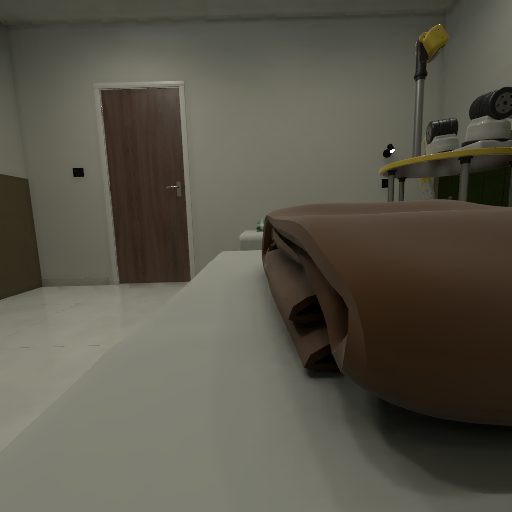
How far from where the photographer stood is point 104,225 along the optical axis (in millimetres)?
2808

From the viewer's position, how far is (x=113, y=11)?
2428 mm

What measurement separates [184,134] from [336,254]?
115.91 inches

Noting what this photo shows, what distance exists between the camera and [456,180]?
7.910 feet

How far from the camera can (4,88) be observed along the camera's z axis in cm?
252.7

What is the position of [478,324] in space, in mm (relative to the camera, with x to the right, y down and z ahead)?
(75, 23, 89)

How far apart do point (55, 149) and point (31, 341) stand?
213.3 centimetres

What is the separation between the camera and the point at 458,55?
2.421 meters

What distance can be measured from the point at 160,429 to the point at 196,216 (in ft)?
9.184

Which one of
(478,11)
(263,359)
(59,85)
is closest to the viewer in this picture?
(263,359)

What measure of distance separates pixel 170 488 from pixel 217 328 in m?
0.127

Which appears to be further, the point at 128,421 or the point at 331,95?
the point at 331,95

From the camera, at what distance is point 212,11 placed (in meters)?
2.461

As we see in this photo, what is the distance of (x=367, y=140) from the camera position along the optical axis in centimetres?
270.6

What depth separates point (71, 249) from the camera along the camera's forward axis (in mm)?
2840

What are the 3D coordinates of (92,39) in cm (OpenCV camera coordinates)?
(-159.8, -211.6, 257.4)

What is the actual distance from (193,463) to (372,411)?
77 mm

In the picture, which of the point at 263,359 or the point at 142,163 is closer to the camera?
the point at 263,359

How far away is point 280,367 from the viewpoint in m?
0.152

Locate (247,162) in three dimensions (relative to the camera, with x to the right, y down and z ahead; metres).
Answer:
(-0.088, -0.969, 2.730)

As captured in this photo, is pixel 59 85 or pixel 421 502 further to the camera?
pixel 59 85

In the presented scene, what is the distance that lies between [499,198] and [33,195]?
4.254m

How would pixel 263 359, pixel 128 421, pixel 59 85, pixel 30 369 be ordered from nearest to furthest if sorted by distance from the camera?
pixel 128 421 < pixel 263 359 < pixel 30 369 < pixel 59 85
